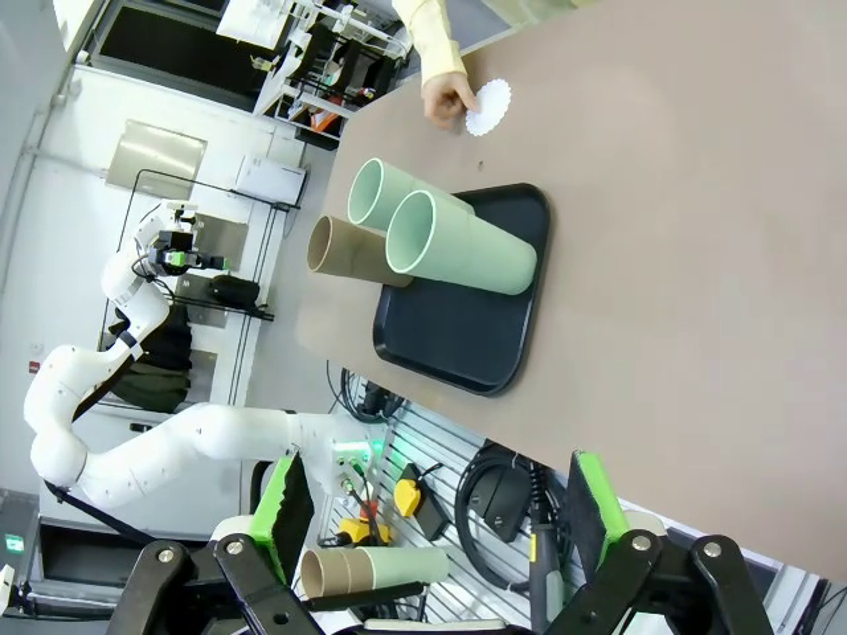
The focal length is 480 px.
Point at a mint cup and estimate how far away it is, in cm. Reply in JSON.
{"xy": [437, 241], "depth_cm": 44.3}
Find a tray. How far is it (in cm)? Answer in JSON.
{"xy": [454, 334], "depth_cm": 64.2}
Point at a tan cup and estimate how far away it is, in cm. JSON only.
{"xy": [346, 250], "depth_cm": 65.9}
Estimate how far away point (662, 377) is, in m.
0.395
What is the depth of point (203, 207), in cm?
379.8
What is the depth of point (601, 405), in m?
0.442
